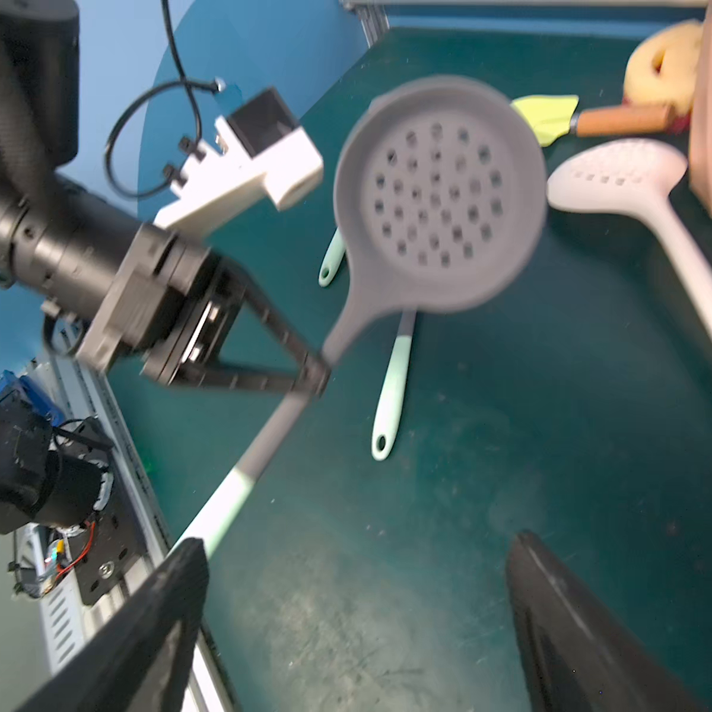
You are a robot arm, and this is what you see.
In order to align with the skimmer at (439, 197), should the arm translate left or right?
right

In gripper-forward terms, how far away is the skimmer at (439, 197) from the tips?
17.0 centimetres

